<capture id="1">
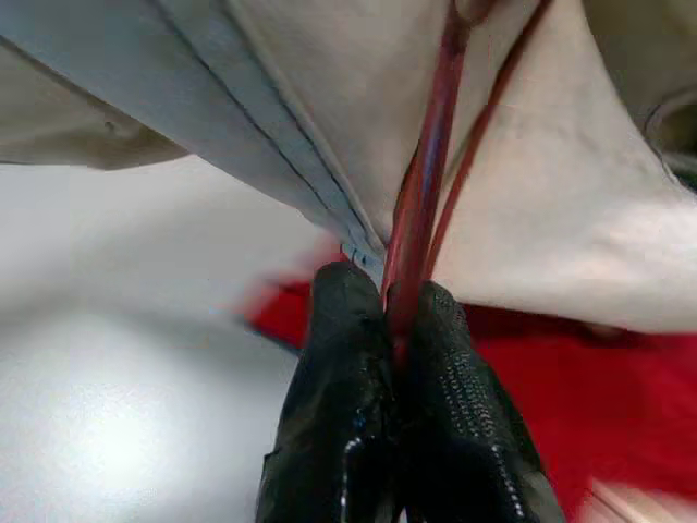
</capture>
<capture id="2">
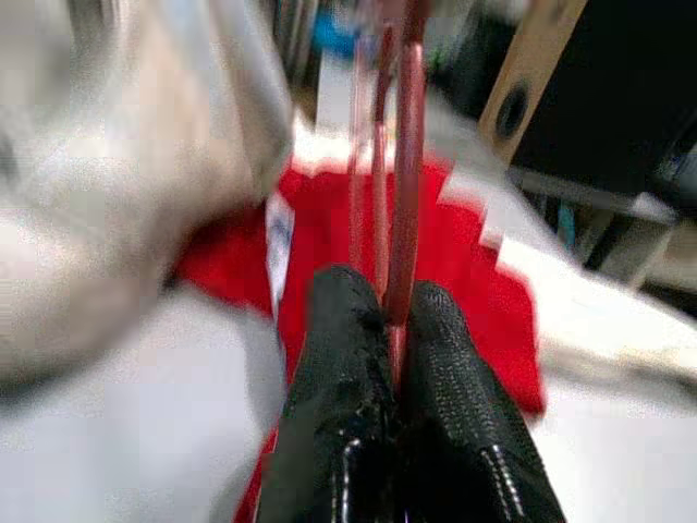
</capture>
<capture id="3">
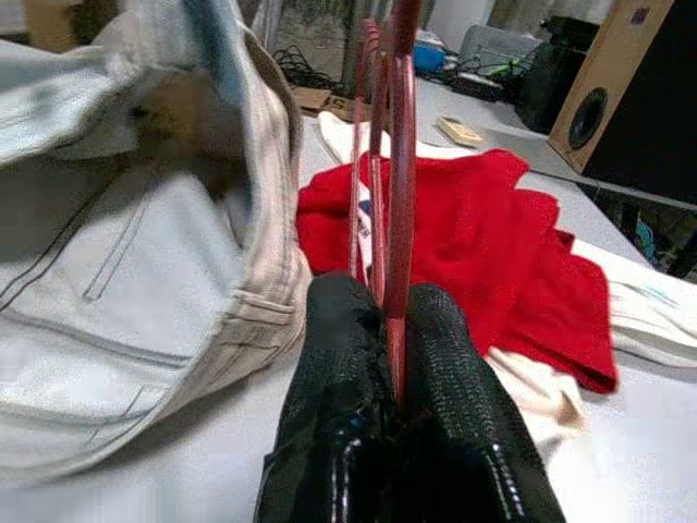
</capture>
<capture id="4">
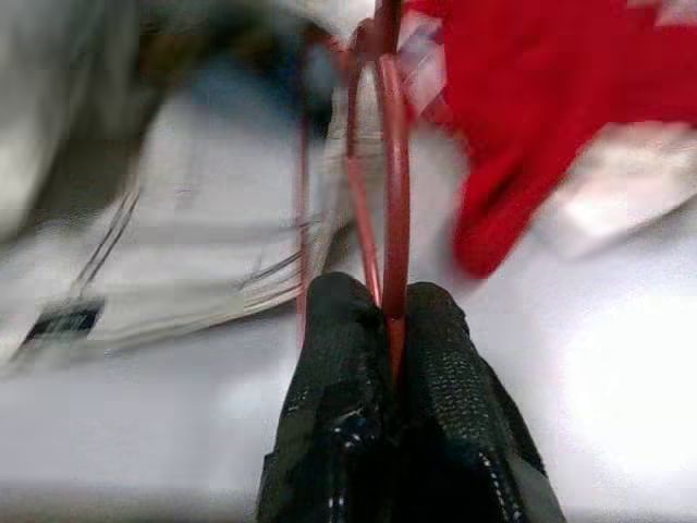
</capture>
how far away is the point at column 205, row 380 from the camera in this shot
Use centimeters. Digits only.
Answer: 18.9
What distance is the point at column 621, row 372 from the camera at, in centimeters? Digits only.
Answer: 17.0
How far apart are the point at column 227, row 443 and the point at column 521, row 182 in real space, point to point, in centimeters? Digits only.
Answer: 17.9
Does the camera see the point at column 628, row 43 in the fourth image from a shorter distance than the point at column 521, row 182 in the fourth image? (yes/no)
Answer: No.
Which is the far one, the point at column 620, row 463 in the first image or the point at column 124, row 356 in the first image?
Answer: point at column 124, row 356 in the first image
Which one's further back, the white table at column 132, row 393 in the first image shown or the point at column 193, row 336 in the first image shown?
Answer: point at column 193, row 336 in the first image shown
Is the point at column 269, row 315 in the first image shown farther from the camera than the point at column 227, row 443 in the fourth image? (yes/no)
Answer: Yes.
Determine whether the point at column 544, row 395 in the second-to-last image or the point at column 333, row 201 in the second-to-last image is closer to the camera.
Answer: point at column 544, row 395 in the second-to-last image
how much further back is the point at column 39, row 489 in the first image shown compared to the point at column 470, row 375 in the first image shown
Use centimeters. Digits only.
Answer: 15.0
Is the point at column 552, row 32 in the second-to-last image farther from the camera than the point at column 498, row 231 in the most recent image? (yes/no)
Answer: Yes.
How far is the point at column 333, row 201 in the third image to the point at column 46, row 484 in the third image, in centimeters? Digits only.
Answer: 28.1
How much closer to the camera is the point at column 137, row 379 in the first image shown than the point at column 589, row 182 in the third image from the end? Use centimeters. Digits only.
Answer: 53.8
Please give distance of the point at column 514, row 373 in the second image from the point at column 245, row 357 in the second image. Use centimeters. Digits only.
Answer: 16.9
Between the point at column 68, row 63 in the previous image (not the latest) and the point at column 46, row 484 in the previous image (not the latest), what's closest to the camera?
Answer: point at column 46, row 484 in the previous image (not the latest)
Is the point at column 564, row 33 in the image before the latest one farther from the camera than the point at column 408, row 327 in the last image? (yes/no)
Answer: Yes.
